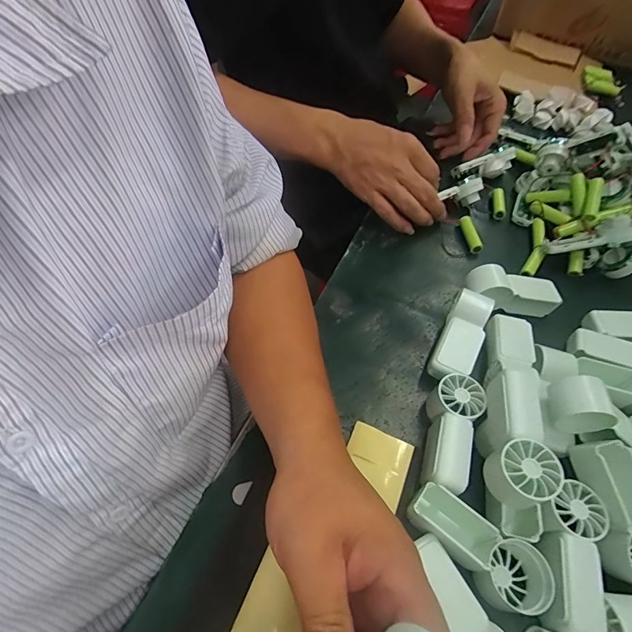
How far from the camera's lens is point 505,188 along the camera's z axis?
1.758 feet

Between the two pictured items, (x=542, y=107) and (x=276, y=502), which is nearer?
(x=276, y=502)

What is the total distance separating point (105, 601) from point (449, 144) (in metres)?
0.627

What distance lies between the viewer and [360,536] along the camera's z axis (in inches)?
7.34

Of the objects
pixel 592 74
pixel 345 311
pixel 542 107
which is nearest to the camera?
pixel 345 311

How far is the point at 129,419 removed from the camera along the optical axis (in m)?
0.225

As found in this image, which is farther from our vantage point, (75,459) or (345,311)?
(345,311)

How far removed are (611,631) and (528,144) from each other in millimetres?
560

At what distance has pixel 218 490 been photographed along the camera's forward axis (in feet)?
0.939

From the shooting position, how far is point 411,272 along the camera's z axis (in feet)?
1.417

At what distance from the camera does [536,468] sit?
25.4 cm

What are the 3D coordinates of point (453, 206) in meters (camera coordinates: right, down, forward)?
(0.173, -0.138, 0.491)

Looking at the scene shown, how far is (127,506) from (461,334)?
299mm

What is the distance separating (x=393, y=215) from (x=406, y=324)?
136 millimetres

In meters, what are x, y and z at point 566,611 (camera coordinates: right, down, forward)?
(0.153, 0.180, 0.238)

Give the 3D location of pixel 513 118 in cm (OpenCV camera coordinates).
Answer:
(33.2, -33.3, 65.7)

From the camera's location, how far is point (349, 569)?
18.4 cm

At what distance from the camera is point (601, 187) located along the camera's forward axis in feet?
1.508

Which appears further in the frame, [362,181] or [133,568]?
[362,181]

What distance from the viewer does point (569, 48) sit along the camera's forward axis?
31.46 inches

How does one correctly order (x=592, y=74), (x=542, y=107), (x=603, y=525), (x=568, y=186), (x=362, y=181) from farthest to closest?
1. (x=592, y=74)
2. (x=542, y=107)
3. (x=568, y=186)
4. (x=362, y=181)
5. (x=603, y=525)

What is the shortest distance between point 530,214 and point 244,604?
1.636 ft

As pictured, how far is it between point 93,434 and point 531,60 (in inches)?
39.23
